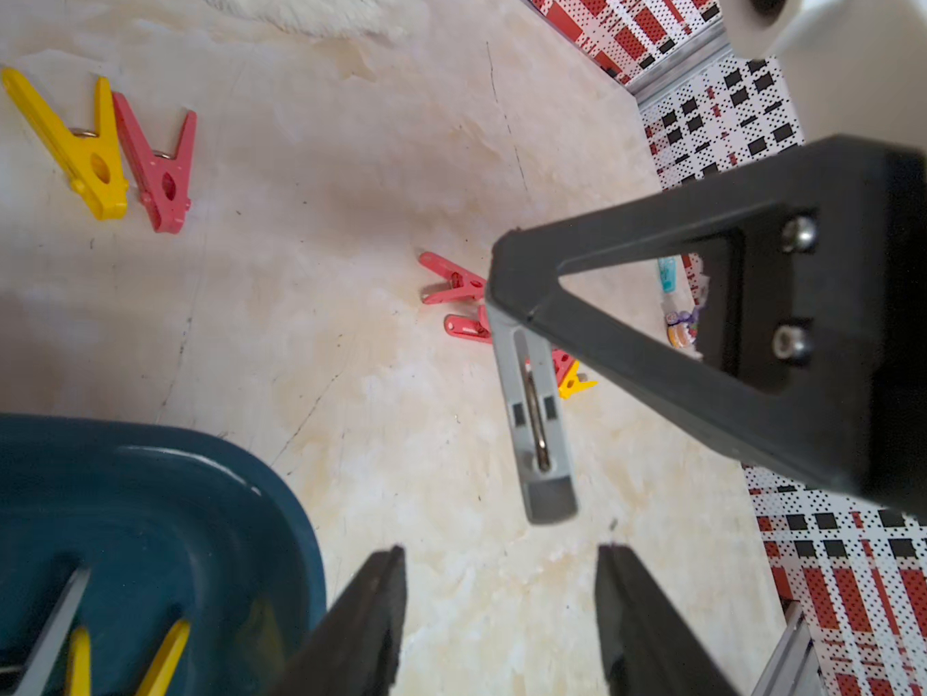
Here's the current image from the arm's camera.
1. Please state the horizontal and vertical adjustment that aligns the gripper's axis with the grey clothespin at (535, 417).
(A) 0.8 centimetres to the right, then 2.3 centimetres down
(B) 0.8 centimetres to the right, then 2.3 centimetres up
(B)
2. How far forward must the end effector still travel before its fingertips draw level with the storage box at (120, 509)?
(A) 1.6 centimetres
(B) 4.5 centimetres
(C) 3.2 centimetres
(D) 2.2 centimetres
(B)
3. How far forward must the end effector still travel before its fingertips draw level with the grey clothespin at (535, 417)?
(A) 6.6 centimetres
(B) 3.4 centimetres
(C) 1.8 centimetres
(C)
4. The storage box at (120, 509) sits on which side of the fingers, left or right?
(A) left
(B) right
(A)
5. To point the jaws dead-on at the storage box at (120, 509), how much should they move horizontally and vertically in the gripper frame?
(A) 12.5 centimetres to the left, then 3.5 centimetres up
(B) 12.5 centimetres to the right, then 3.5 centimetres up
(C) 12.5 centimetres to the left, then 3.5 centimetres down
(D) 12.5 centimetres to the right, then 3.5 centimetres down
(C)
